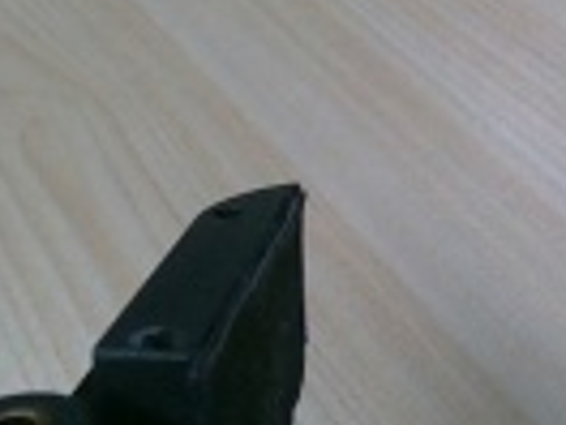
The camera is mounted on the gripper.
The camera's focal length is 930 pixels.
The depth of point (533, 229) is 15.5 cm.
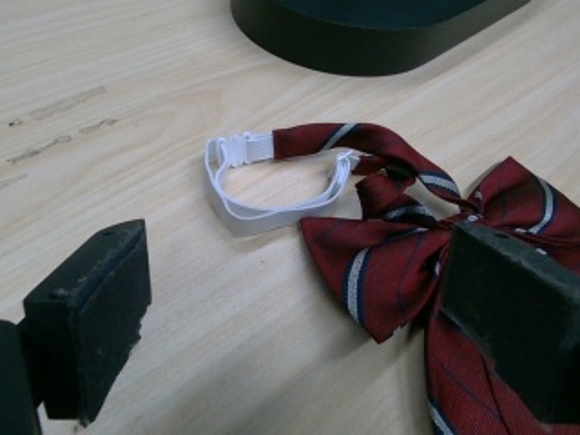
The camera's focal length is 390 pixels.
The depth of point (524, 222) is 17.8 cm.
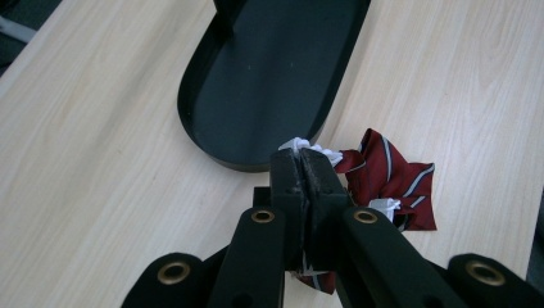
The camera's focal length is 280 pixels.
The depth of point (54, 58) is 34.7 cm.
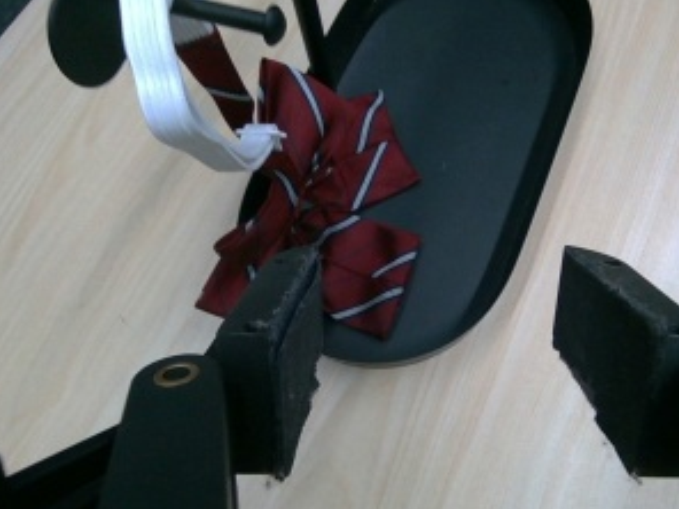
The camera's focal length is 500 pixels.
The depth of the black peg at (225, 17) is 12.0 cm.
